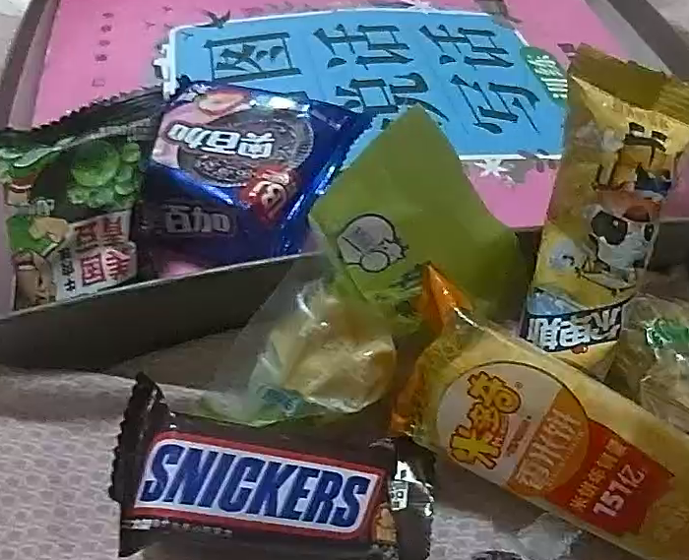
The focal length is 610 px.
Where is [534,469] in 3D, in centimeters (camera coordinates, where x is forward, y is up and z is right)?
(13.3, -4.4, 4.5)

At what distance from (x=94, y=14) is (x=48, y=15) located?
2.4 centimetres

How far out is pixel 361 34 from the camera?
26.8 cm

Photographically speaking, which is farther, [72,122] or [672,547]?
[72,122]

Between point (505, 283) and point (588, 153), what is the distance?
0.04m

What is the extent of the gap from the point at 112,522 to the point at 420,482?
3.21 inches

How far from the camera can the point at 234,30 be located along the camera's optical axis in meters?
0.27

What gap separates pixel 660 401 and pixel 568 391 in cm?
4.5

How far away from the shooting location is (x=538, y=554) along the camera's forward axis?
13.3 cm

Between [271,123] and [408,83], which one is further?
[408,83]

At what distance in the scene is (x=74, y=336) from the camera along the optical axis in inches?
5.78

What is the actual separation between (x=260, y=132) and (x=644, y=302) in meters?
0.13

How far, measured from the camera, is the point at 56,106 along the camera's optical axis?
0.23 meters

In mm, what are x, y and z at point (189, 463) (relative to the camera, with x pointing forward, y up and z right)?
(129, -39, -36)

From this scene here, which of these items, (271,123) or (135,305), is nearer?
(135,305)

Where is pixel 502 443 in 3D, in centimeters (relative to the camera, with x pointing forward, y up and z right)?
(13.5, -3.8, 3.7)

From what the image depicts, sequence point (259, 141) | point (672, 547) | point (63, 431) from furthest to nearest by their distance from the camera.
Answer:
point (259, 141) > point (63, 431) > point (672, 547)

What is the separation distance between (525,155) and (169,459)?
0.17m

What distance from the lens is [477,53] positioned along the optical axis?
0.889 ft

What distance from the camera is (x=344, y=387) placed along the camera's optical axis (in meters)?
0.14

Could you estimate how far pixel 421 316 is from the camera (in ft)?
0.48

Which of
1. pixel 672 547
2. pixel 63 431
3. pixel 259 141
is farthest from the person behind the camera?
pixel 259 141

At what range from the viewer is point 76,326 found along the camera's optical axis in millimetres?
145
